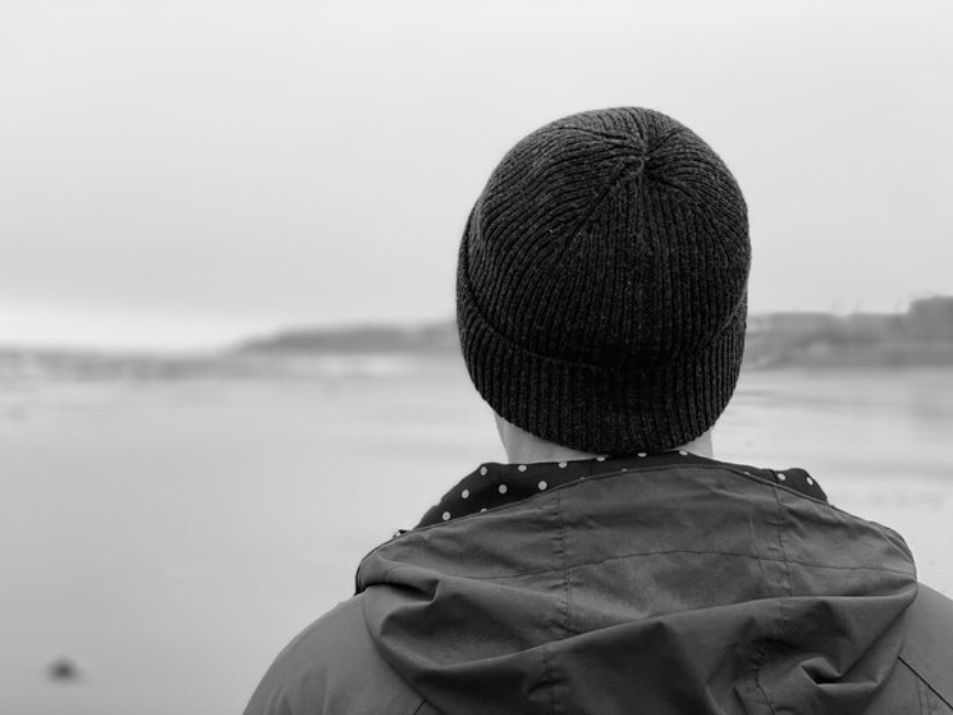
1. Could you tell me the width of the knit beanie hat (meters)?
Close to 0.19 m.
